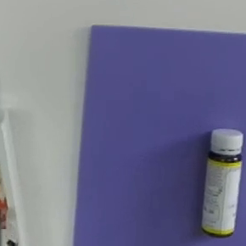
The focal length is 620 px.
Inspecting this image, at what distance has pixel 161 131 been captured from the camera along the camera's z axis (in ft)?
1.53

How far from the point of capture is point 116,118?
0.46 meters

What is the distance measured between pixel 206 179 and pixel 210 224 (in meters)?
0.03

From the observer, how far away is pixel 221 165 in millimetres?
455

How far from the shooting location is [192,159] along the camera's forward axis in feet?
1.56

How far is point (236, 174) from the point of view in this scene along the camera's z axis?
460 millimetres

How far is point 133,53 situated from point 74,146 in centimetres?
8.1

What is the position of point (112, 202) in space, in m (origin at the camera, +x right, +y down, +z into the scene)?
(-0.009, 0.061, 0.478)

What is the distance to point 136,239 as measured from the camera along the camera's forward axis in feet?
1.60

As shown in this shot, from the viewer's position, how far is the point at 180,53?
453 mm

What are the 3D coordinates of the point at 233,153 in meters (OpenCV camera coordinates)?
(0.078, 0.022, 0.454)

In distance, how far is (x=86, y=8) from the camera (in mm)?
436

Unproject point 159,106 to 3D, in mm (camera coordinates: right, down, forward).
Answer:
(25, -12, 462)

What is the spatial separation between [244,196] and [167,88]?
10.7cm

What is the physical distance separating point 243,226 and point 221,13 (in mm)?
166

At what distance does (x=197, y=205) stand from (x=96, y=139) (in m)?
0.10

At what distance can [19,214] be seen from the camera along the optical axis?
1.431 ft

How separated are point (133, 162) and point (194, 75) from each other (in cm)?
7.8
